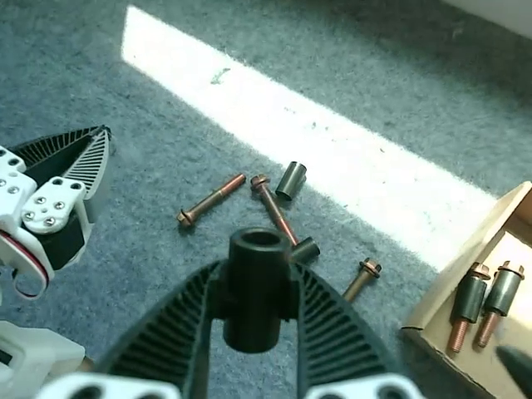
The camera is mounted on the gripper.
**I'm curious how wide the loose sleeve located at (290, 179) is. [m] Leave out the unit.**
0.02

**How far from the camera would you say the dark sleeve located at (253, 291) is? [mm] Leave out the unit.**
112

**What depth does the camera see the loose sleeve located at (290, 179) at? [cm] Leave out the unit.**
35

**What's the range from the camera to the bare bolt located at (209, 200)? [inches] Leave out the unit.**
14

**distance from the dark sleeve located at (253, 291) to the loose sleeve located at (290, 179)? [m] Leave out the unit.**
0.24

